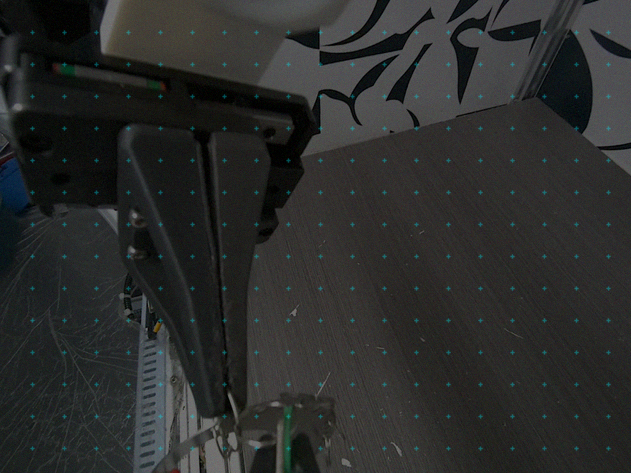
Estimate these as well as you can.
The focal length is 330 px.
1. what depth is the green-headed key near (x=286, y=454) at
8.5 centimeters
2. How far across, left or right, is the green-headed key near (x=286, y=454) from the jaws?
0.2 centimeters right
